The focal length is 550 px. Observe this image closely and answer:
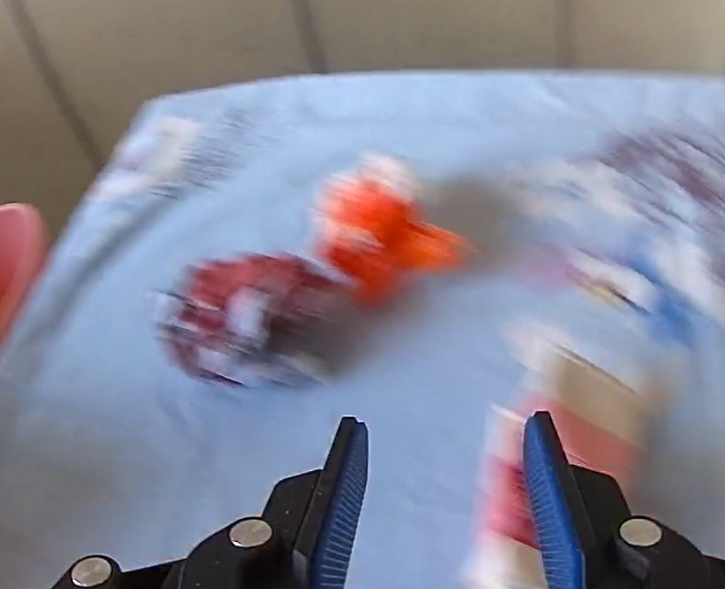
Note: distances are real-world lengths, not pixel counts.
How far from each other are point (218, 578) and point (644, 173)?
0.274m

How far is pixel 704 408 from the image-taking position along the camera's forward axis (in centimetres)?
17.8

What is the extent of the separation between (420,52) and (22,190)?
72.2cm

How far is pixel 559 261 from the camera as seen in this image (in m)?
0.239

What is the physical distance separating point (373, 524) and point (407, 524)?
0.042ft

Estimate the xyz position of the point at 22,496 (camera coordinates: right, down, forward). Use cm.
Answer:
(-17.7, 10.0, 22.6)

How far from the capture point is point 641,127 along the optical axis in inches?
10.69

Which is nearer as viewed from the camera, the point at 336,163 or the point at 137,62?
the point at 336,163

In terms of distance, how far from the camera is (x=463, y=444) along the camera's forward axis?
19.8 cm

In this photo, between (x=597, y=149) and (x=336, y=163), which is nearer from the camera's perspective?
(x=597, y=149)

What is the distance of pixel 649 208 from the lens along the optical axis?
9.59 inches

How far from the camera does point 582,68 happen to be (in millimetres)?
829

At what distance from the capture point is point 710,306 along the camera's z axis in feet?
0.669

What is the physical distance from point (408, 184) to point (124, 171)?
24.1 centimetres

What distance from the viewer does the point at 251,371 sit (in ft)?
0.714

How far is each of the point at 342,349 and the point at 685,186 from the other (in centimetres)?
19.3

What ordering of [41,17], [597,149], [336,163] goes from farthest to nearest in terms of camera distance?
[41,17]
[336,163]
[597,149]

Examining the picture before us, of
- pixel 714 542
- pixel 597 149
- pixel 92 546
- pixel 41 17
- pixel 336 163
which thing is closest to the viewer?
pixel 714 542

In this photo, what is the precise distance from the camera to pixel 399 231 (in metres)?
0.225

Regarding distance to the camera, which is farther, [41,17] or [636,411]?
[41,17]

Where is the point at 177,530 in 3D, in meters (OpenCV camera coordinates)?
(-0.079, 0.096, 0.202)

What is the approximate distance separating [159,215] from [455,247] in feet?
0.667

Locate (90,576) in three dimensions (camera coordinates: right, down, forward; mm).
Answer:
(-43, 43, 69)
